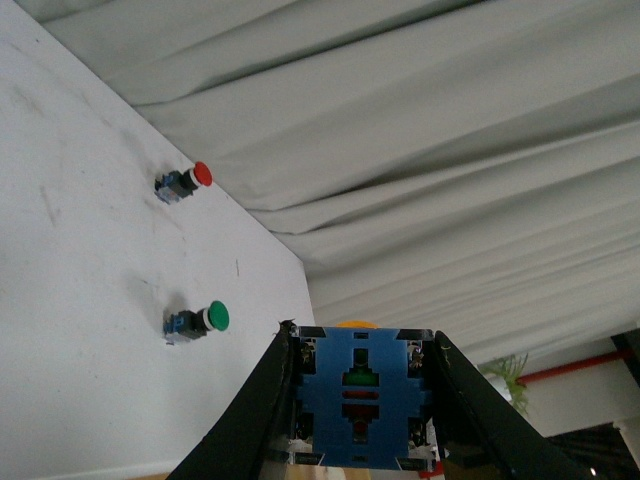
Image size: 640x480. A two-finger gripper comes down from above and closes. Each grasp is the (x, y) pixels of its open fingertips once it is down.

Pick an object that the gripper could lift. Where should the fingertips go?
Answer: [[176, 162], [196, 199]]

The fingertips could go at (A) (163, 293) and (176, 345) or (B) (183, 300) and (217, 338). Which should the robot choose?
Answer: B

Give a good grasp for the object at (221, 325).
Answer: [[192, 299], [206, 345]]

